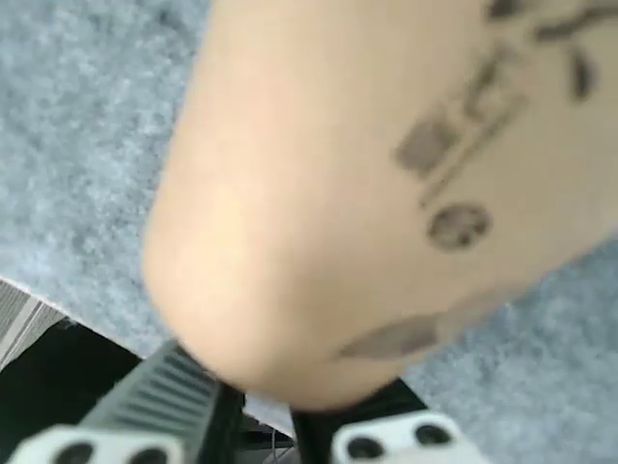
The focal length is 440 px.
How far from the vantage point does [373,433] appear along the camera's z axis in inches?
2.91

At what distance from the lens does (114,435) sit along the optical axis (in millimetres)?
73

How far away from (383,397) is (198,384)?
3.7 cm

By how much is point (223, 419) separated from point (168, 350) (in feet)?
0.067

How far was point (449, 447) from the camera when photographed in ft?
0.238

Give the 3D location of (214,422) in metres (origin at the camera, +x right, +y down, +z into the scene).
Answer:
(-0.016, 0.036, 0.082)

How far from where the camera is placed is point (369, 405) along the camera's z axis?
0.084m

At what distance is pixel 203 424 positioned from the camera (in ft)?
0.259

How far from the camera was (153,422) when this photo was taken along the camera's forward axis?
0.078m

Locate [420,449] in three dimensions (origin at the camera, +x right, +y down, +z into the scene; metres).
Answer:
(0.019, 0.036, 0.071)

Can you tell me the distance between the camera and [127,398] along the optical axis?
0.083 m

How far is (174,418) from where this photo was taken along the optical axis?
8.0 centimetres
